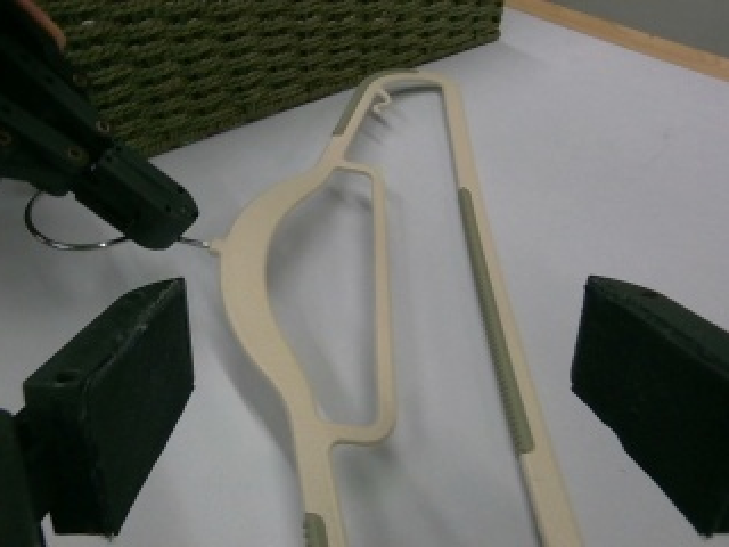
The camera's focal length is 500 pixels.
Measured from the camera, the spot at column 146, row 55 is 270 millimetres away.
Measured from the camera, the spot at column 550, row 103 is 346 millimetres away.
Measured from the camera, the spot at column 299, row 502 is 162 millimetres away.
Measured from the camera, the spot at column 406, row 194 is 277 millimetres away.
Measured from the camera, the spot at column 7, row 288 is 230 millimetres away.
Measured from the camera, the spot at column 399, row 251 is 245 millimetres away.
